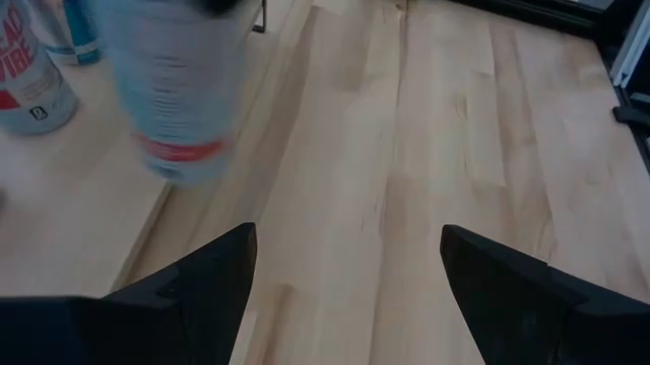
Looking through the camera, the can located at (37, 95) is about 22.9 cm away.
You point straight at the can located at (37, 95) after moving 21.5 cm to the left and 3.7 cm up.
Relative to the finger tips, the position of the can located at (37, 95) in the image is higher.
